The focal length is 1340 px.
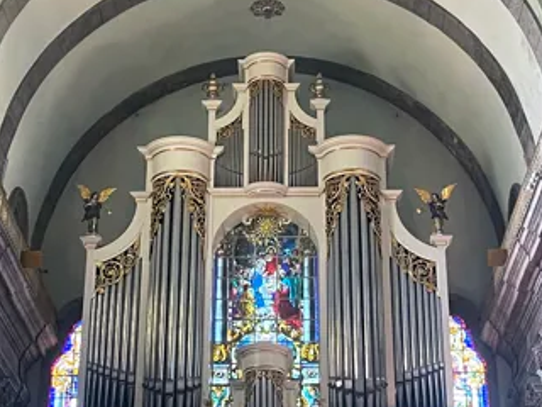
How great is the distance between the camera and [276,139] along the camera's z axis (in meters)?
22.3

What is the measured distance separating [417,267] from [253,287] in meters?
2.84

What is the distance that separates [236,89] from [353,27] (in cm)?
313

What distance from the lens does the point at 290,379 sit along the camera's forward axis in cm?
1879

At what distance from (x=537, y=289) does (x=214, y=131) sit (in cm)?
590

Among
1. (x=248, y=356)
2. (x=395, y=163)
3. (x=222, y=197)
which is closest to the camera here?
(x=248, y=356)

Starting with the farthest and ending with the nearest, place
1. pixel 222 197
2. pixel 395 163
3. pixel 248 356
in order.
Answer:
pixel 395 163 → pixel 222 197 → pixel 248 356

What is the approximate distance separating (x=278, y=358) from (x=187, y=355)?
2020 mm

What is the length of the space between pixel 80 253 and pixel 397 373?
7808 mm

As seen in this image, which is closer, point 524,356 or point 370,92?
point 524,356

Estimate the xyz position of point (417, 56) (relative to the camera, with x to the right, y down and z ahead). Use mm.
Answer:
(2647, -2645, 24256)

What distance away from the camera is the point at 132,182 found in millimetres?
25572

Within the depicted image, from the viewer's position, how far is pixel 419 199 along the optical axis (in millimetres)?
25128

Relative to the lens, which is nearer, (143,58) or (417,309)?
(417,309)

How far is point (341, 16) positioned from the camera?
962 inches

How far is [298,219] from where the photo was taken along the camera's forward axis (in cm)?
2158

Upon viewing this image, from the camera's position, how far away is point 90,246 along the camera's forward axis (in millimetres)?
21169

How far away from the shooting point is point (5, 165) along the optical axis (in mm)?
22034

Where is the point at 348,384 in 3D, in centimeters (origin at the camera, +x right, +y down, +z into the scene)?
(111, 261, 1930)

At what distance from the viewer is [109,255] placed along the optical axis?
69.3 ft

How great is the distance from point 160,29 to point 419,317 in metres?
7.71

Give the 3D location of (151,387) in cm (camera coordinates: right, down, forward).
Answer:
(-173, 266, 1935)

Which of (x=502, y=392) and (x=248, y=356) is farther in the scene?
(x=502, y=392)
